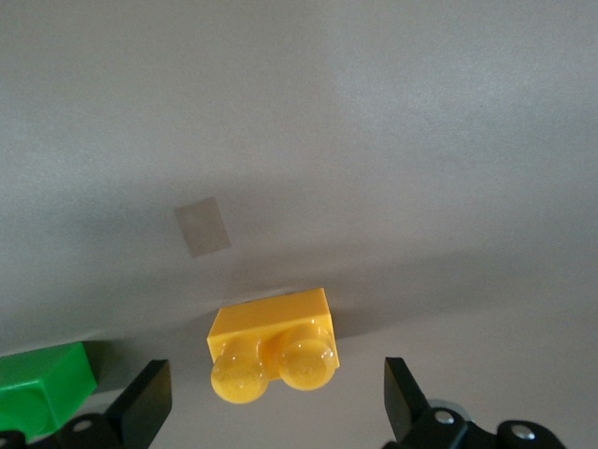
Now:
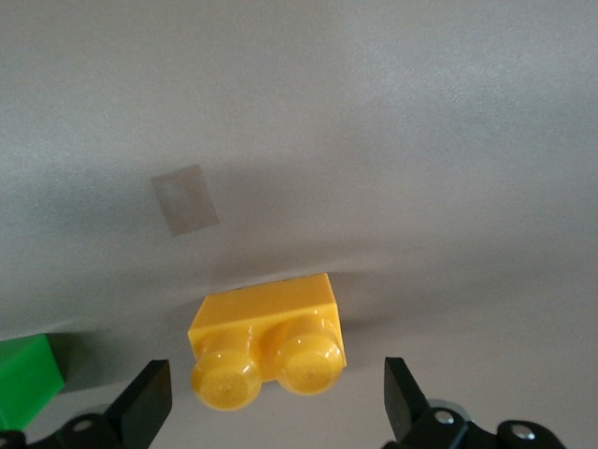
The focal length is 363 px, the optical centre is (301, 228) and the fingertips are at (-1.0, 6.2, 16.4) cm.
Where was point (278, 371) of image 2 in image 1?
[283, 371]
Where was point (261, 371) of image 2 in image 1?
[268, 371]
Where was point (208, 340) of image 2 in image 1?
[224, 346]
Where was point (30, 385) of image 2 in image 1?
[71, 386]
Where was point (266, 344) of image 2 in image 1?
[272, 348]
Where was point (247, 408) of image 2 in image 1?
[257, 400]
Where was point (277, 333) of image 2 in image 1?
[281, 339]
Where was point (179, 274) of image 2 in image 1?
[197, 289]
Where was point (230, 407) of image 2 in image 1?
[244, 400]
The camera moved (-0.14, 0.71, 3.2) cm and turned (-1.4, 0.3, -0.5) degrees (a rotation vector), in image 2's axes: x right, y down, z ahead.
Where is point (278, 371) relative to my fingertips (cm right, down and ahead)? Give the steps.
Same point in image 1: (283, 371)
Lens distortion: small, but there's too little parallax to triangulate reliably
Estimated depth: about 14.6 cm
Right of the camera = (x - centre x) * depth / focal length = (278 - 301) * 14.6 / 363 = -0.9 cm
Down from the camera = (y - centre y) * depth / focal length = (371 - 228) * 14.6 / 363 = 5.8 cm
Offset = (right, down, depth) - fingertips = (-0.9, 5.8, 14.6) - (-1.0, 6.2, 16.4) = (0.1, -0.4, -1.8) cm
Would closing now pinch that exact spot? yes
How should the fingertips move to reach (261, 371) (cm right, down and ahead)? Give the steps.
Same point in image 1: (268, 371)
Lens distortion: small, but there's too little parallax to triangulate reliably
Estimated depth: about 15.3 cm
Right of the camera = (x - centre x) * depth / focal length = (261 - 301) * 15.3 / 363 = -1.7 cm
Down from the camera = (y - centre y) * depth / focal length = (371 - 228) * 15.3 / 363 = 6.0 cm
Offset = (right, down, depth) - fingertips = (-1.7, 6.0, 15.3) - (-1.0, 6.2, 16.4) = (-0.7, -0.2, -1.1) cm
Would closing now pinch that exact spot? yes
